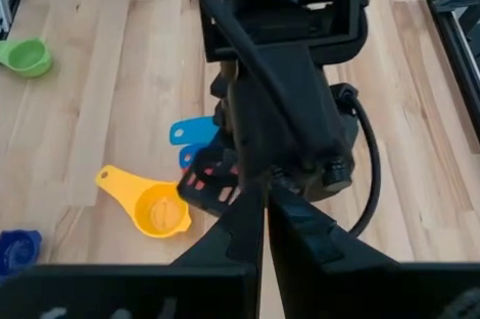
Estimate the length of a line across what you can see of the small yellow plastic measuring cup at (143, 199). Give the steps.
True size ~ 5.7 cm
Edge pixels: (136, 226), (149, 179)
Size in pixels = sqrt((149 - 136)**2 + (226 - 179)**2) = 49 px
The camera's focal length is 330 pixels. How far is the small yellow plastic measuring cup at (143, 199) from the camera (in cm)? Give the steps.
Distance = focal length * true size / size in pixels = 330 * 5.7 / 49 = 38.4 cm
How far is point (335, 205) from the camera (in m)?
0.427
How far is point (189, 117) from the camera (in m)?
0.480
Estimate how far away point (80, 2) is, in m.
0.582
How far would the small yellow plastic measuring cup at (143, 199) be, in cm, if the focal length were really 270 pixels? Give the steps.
Distance = focal length * true size / size in pixels = 270 * 5.7 / 49 = 31.4 cm
